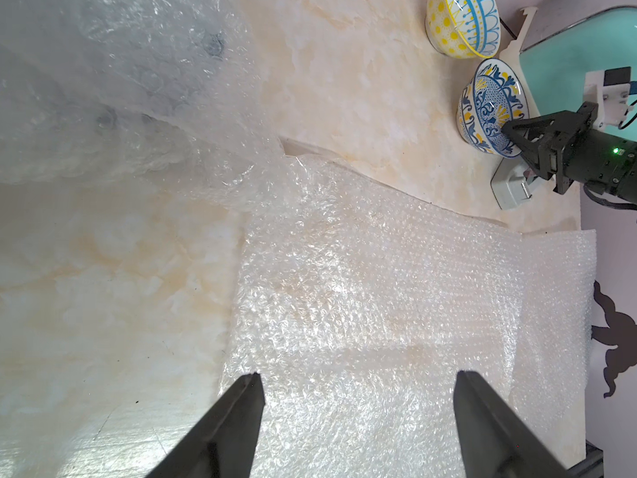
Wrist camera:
### Judging from the image, how far is the spot at pixel 421,250 from the dark-blue patterned bowl located at 491,105?
A: 11.1 centimetres
B: 22.1 centimetres
B

### How far is the spot at pixel 421,250 from me, looking through this camera?
A: 33.1 centimetres
B: 17.5 centimetres
A

### how far away is the spot at pixel 64,303 from the camera in this shot
A: 18.7 centimetres
B: 10.9 centimetres
A

### Give me the depth of the dark-blue patterned bowl located at 491,105.
A: 37.4 centimetres
B: 21.1 centimetres
A

### What's the distance to the spot at pixel 190,378 from the camera position?
A: 21.5 centimetres
B: 12.8 centimetres
A

### At what distance from the camera does the spot at pixel 583,376 appear?
A: 52.7 centimetres
B: 19.2 centimetres
C: 11.6 centimetres
D: 31.9 centimetres
A

